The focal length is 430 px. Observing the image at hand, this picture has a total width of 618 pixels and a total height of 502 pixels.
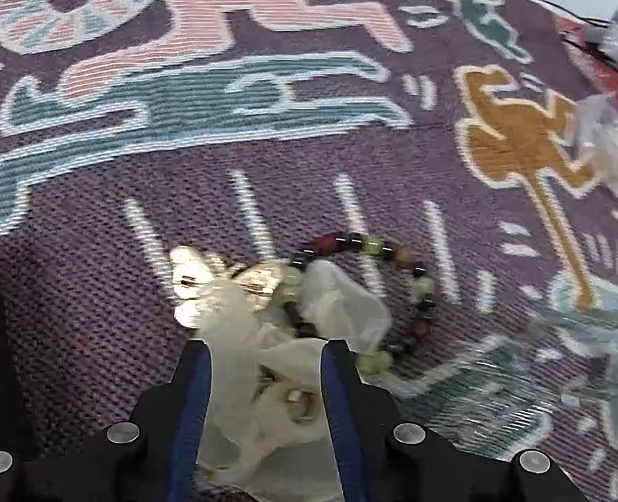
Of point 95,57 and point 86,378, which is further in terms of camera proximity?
point 95,57

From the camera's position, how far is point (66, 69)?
0.187 metres

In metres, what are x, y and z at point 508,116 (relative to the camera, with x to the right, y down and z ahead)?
(0.142, -0.092, 0.266)

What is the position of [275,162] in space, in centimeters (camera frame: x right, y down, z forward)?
(-1.5, -4.0, 19.2)

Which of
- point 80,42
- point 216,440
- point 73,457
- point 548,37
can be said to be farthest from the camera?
point 548,37

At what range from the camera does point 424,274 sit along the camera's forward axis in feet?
0.614

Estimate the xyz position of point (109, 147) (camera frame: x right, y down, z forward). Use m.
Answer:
(-0.089, -0.047, 0.173)

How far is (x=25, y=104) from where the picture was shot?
171mm

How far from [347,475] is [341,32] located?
0.261 metres

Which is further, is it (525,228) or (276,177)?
(525,228)

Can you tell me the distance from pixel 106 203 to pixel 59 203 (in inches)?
0.82

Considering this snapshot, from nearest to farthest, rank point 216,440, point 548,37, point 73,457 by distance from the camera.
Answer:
point 73,457, point 216,440, point 548,37

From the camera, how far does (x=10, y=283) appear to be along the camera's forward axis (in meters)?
0.135

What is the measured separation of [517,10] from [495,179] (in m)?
0.259

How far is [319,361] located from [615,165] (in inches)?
10.07

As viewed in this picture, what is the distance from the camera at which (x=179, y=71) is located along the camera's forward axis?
20.4cm

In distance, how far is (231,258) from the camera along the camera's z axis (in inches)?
6.52

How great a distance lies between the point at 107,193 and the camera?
16.4cm

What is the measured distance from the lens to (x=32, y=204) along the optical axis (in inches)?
5.96

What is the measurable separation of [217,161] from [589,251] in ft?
0.757

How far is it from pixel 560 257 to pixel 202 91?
0.719 ft

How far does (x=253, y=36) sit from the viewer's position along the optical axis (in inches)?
9.14

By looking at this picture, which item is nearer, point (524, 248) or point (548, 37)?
point (524, 248)
